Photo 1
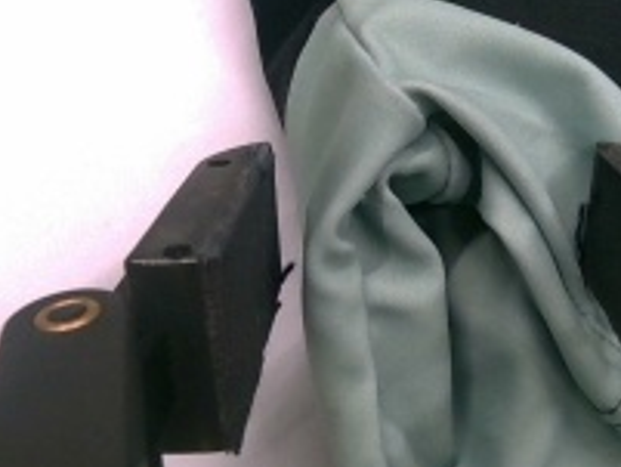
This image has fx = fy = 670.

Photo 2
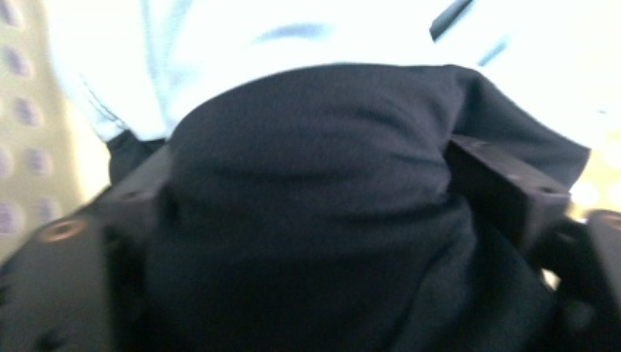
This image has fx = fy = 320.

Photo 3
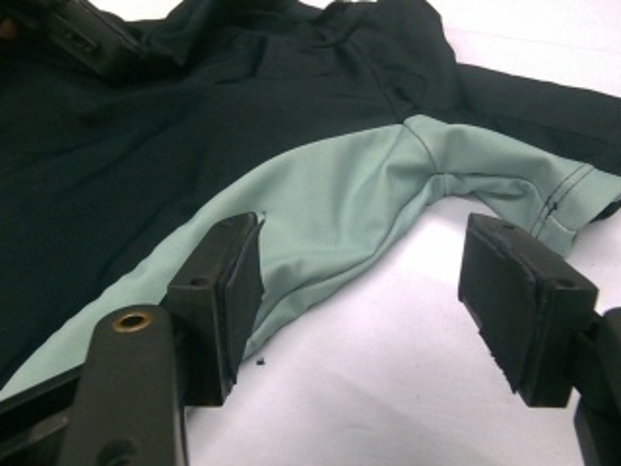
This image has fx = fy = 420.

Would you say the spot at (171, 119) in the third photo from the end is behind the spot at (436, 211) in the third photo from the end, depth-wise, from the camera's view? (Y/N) Y
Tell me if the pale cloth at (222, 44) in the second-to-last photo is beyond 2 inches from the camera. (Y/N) Y
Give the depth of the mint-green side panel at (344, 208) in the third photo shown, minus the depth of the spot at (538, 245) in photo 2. 3.9 inches
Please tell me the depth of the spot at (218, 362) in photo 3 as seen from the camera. 2.9 inches
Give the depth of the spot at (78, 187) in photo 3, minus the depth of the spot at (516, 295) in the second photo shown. 5.4 inches
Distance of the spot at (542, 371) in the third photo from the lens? 2.9 inches
